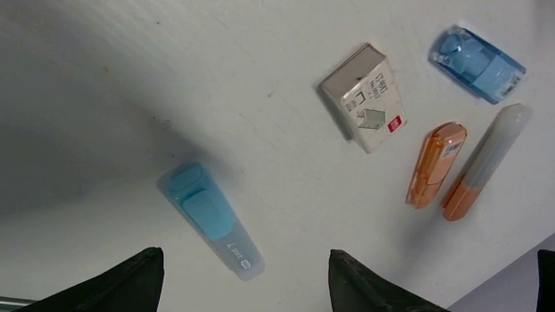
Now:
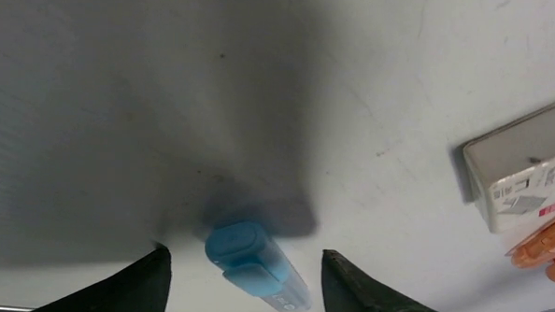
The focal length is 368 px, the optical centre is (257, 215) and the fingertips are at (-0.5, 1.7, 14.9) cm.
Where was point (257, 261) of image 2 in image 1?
[205, 190]
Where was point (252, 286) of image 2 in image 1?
[207, 220]
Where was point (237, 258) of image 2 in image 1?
[190, 190]
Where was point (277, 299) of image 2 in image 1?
[232, 250]
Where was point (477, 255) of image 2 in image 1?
[383, 202]
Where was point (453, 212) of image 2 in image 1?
[341, 150]
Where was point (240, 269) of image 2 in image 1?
[193, 198]
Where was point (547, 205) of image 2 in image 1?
[390, 120]
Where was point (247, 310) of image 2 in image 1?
[213, 291]
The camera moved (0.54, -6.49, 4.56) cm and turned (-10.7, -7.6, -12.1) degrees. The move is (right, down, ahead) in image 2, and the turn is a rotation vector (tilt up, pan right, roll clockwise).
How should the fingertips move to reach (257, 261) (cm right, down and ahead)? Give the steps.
Match in image 1: (205, 190)
Lens distortion: small
Without the rotation = (205, 190) rotated by (10.7, 7.6, 12.1) degrees = (267, 115)
Parallax in y = 115 - 261 = -146 px
Pixels from centre = 115 - 215 = -100 px
Depth = (focal length × move down - pixels from centre × move ahead) / parallax = (368 × (-6.49) - (-100) × 4.56) / (-146) = (-2388.32 - (-456)) / (-146) = -1932.32 / (-146) = 13.2 cm
Right of the camera = (x - centre x) × depth / focal length = (257 - 257) × 13.2 / 368 = 0.0 cm
Down from the camera = (y - centre y) × depth / focal length = (261 - 215) × 13.2 / 368 = 1.6 cm
From the fingertips = (right, down, depth) - fingertips = (0.0, 1.6, 13.2) - (-0.5, 1.7, 14.9) = (0.5, -0.1, -1.7) cm
Between the fingers? maybe
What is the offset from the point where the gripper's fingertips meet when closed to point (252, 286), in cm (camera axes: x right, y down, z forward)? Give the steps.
Match in image 1: (207, 220)
Lens distortion: small
Without the rotation = (207, 220) rotated by (10.7, 7.6, 12.1) degrees = (263, 146)
Parallax in y = 146 - 286 = -140 px
Pixels from centre = 146 - 215 = -69 px
Depth = (focal length × move down - pixels from centre × move ahead) / parallax = (368 × (-6.49) - (-69) × 4.56) / (-140) = (-2388.32 - (-314.64)) / (-140) = -2073.68 / (-140) = 14.8 cm
Right of the camera = (x - centre x) × depth / focal length = (252 - 257) × 14.8 / 368 = -0.2 cm
Down from the camera = (y - centre y) × depth / focal length = (286 - 215) × 14.8 / 368 = 2.9 cm
From the fingertips = (right, down, depth) - fingertips = (-0.2, 2.9, 14.8) - (-0.5, 1.7, 14.9) = (0.3, 1.2, -0.1) cm
Between the fingers? yes
